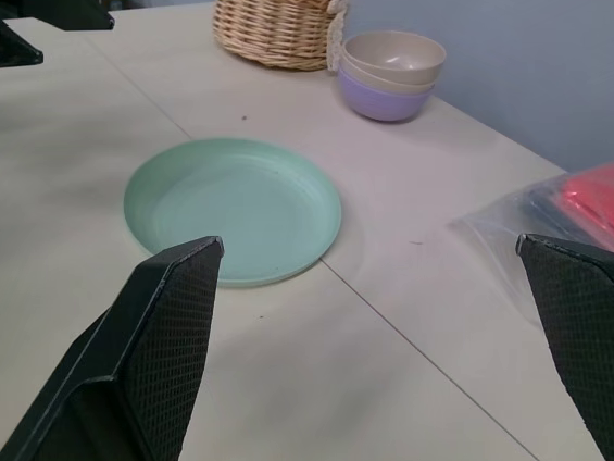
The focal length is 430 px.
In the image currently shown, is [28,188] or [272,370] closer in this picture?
[272,370]

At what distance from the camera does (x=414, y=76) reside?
20.86 inches

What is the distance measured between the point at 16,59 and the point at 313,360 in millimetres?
252

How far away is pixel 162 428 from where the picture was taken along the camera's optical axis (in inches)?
2.70

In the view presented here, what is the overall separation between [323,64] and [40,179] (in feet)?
1.399

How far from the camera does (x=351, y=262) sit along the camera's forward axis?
1.260ft

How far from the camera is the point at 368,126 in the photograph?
22.67 inches

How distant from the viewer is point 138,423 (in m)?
0.062

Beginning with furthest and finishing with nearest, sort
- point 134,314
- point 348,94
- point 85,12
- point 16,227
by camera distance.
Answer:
point 348,94, point 16,227, point 85,12, point 134,314

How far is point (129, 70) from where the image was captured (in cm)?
58.3

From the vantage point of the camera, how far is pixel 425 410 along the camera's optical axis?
296 mm

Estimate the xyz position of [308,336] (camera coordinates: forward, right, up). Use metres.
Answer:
(0.321, 0.001, -0.079)

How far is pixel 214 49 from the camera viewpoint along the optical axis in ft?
2.212

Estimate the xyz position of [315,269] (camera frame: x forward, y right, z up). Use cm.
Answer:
(37.0, 0.8, -3.3)

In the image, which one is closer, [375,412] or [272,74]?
[375,412]

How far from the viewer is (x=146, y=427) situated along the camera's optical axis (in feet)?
0.209

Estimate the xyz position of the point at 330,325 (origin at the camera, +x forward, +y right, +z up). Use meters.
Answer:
(0.331, 0.018, -0.073)

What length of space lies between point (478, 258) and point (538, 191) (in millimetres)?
104

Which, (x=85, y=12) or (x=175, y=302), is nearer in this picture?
(x=175, y=302)

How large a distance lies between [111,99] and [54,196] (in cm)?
19.1

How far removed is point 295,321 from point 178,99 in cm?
35.5

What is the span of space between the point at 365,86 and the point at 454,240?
8.92 inches

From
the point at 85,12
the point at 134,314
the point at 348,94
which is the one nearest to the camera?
the point at 134,314
